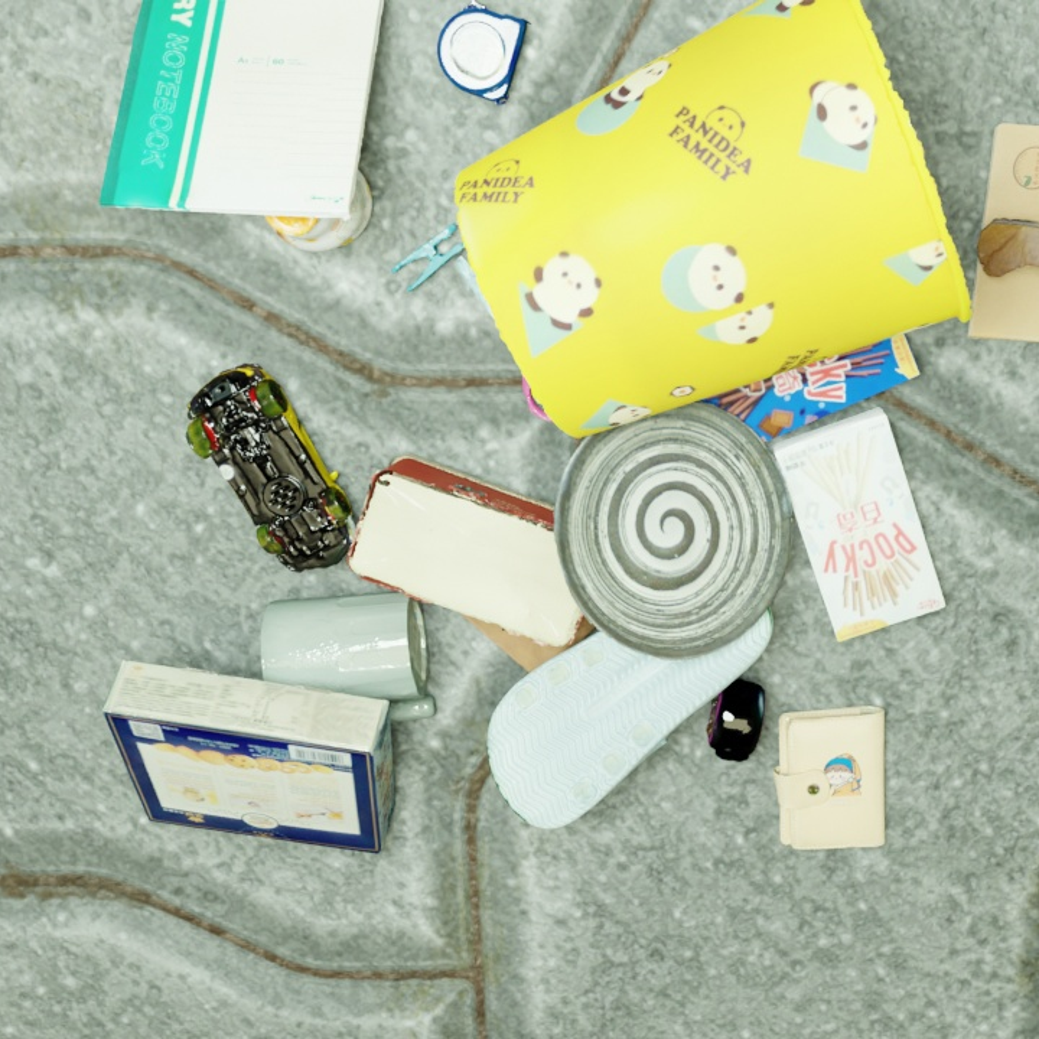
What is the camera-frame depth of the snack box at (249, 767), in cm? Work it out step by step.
Opposite edges: (107, 725), (395, 770)
Actual span across the line of sight ≈ 20.8 cm
Span in pixels = √((395 − 107)² + (770 − 725)²) = 291 px
Focal length ≈ 1320 px
Depth = focal length × actual span ÷ span in pixels = 1320 × 20.8 ÷ 291 = 94.4 cm
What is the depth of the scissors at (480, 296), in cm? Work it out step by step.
Opposite edges: (459, 258), (542, 420)
Actual span across the line of sight ≈ 12.7 cm
Span in pixels = √((542 − 459)² + (420 − 258)²) = 182 px
Depth = focal length × actual span ÷ span in pixels = 1320 × 12.7 ÷ 182 = 92.1 cm
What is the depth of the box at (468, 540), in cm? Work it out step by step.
Opposite edges: (354, 539), (585, 622)
Actual span across the line of sight ≈ 17.1 cm
Span in pixels = √((585 − 354)² + (622 − 539)²) = 245 px
Depth = focal length × actual span ÷ span in pixels = 1320 × 17.1 ÷ 245 = 92.1 cm
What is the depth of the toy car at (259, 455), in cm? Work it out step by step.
Opposite edges: (214, 376), (330, 567)
Actual span across the line of sight ≈ 15.8 cm
Span in pixels = √((330 − 214)² + (567 − 376)²) = 223 px
Depth = focal length × actual span ÷ span in pixels = 1320 × 15.8 ÷ 223 = 93.5 cm
